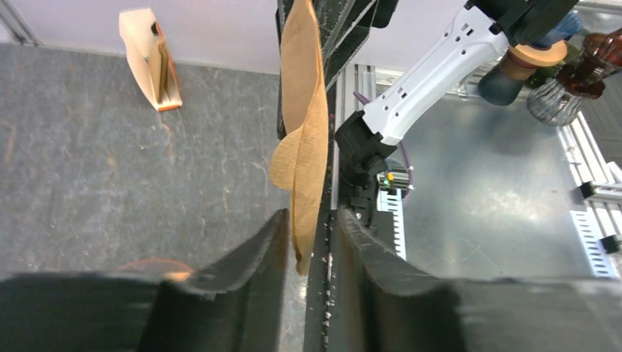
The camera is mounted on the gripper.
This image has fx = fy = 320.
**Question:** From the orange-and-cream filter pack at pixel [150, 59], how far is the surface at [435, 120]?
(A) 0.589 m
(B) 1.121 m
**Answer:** (A)

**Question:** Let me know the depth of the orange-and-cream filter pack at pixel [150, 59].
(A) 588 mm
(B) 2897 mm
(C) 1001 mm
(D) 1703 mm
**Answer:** (A)

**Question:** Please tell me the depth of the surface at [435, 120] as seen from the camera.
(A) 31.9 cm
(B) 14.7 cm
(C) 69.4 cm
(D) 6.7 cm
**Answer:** (C)

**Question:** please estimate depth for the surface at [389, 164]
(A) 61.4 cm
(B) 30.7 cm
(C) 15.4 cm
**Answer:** (A)

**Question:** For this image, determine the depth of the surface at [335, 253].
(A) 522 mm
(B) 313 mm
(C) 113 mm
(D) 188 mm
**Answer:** (A)

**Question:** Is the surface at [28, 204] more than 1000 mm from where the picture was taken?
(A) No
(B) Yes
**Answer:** (A)

